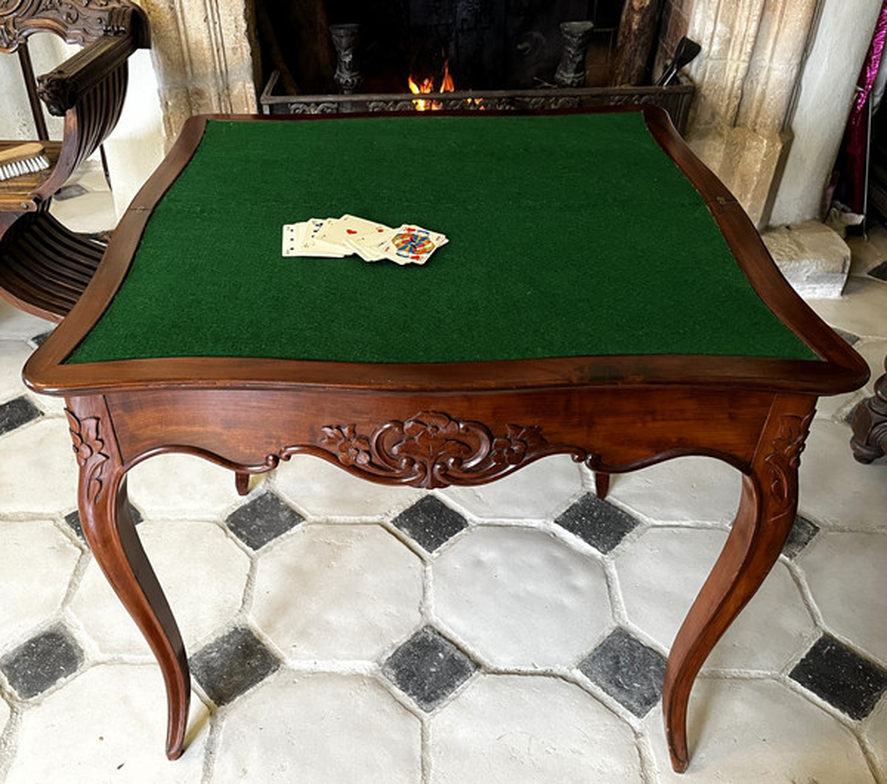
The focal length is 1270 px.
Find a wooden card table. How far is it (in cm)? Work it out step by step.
Position in the image: (451, 338)
Opposite edges: (55, 332), (865, 367)
Span in pixels = sqrt((865 - 55)**2 + (367 - 332)**2) = 811 px
Actual span ~ 84.0 cm
Depth = focal length * actual span / span in pixels = 1270 * 84.0 / 811 = 131.5 cm
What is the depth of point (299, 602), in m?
1.736
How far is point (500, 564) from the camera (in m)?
1.800
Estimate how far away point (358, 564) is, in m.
1.800
